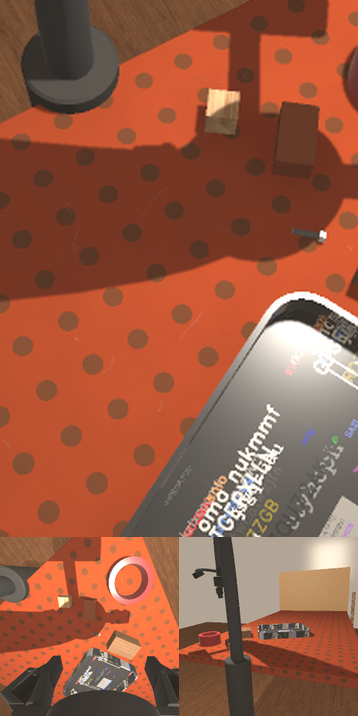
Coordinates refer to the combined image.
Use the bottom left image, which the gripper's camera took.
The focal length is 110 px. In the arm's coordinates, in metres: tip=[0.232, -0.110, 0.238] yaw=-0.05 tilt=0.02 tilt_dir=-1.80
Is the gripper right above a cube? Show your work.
Cube: at (64, 601)
Spot straight below the gripper: (104, 606)
Gap right in the picture ~ -0.104 m
Gap up in the picture ~ 0.023 m
Picture right, in the arm's axes = (cos(yaw), sin(yaw)) = (cos(-0.05), sin(-0.05)) = (0.999, -0.050)
Picture up, in the arm's axes = (-sin(yaw), cos(yaw)) = (0.050, 0.999)
Move = gap right * picture right + gap up * picture up = -0.104 * (0.999, -0.050) + 0.023 * (0.050, 0.999) = (-0.103, 0.028) m
New position = tip + move = (0.232, -0.110) + (-0.103, 0.028) = (0.129, -0.082) m
Length of the move = sqrt((-0.103)**2 + 0.028**2) = 0.107 m
Lined up (within 0.02 m)? 0.107 >= 0.02, so no
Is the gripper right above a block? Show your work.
Block: at (89, 609)
Spot straight below the gripper: (104, 606)
Gap right in the picture ~ -0.040 m
Gap up in the picture ~ 0.001 m
Picture right, in the arm's axes = (cos(yaw), sin(yaw)) = (cos(-0.05), sin(-0.05)) = (0.999, -0.050)
Picture up, in the arm's axes = (-sin(yaw), cos(yaw)) = (0.050, 0.999)
Move = gap right * picture right + gap up * picture up = -0.040 * (0.999, -0.050) + 0.001 * (0.050, 0.999) = (-0.040, 0.003) m
New position = tip + move = (0.232, -0.110) + (-0.040, 0.003) = (0.192, -0.107) m
Length of the move = sqrt((-0.040)**2 + 0.003**2) = 0.040 m
Lined up (within 0.02 m)? 0.040 >= 0.02, so no
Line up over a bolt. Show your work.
Bolt: at (96, 633)
Spot straight below the gripper: (104, 606)
Gap right in the picture ~ -0.027 m
Gap up in the picture ~ -0.089 m
Picture right, in the arm's axes = (cos(yaw), sin(yaw)) = (cos(-0.05), sin(-0.05)) = (0.999, -0.050)
Picture up, in the arm's axes = (-sin(yaw), cos(yaw)) = (0.050, 0.999)
Move = gap right * picture right + gap up * picture up = -0.027 * (0.999, -0.050) + (-0.089) * (0.050, 0.999) = (-0.031, -0.088) m
New position = tip + move = (0.232, -0.110) + (-0.031, -0.088) = (0.201, -0.198) m
Length of the move = sqrt((-0.031)**2 + (-0.088)**2) = 0.093 m
Lined up before moving (within 0.02 m)? 0.093 >= 0.02, so no
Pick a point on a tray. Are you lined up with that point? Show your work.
Tray: at (100, 674)
Spot straight below the gripper: (104, 606)
Gap right in the picture ~ -0.014 m
Gap up in the picture ~ -0.289 m
Picture right, in the arm's axes = (cos(yaw), sin(yaw)) = (cos(-0.05), sin(-0.05)) = (0.999, -0.050)
Picture up, in the arm's axes = (-sin(yaw), cos(yaw)) = (0.050, 0.999)
Move = gap right * picture right + gap up * picture up = -0.014 * (0.999, -0.050) + (-0.289) * (0.050, 0.999) = (-0.028, -0.288) m
New position = tip + move = (0.232, -0.110) + (-0.028, -0.288) = (0.204, -0.398) m
Length of the move = sqrt((-0.028)**2 + (-0.288)**2) = 0.289 m
Lined up (within 0.02 m)? 0.289 >= 0.02, so no
